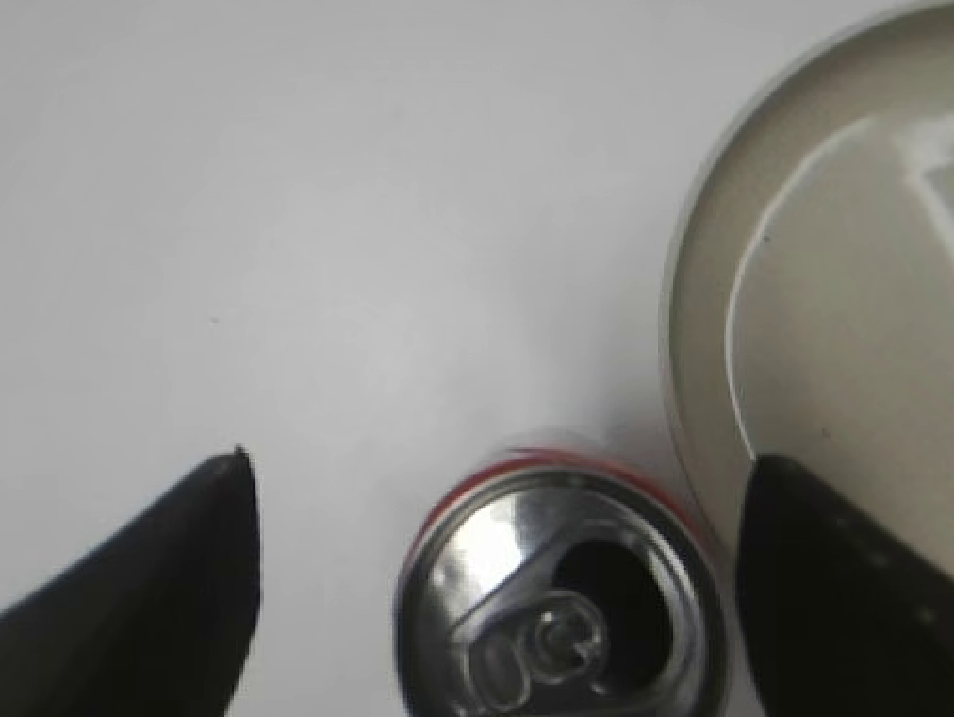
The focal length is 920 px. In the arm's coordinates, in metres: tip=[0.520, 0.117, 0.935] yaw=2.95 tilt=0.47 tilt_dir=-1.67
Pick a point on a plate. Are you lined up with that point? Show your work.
Plate: at (711, 234)
Where the gripper would land: (512, 453)
Gap right in the picture ≈ 0.053 m
Gap up in the picture ≈ 0.060 m
Picture right, in the arm's axes = (cos(yaw), sin(yaw)) = (cos(2.95), sin(2.95)) = (-0.982, 0.190)
Picture up, in the arm's axes = (-sin(yaw), cos(yaw)) = (-0.190, -0.982)
Move = gap right · picture right + gap up · picture up = 0.053 · (-0.982, 0.190) + 0.060 · (-0.190, -0.982) = (-0.063, -0.049) m
New position = tip + move = (0.520, 0.117) + (-0.063, -0.049) = (0.457, 0.068) m
Length of the move = √((-0.063)² + (-0.049)²) = 0.080 m
Lined up (within 0.02 m)? 0.080 ≥ 0.02, so no
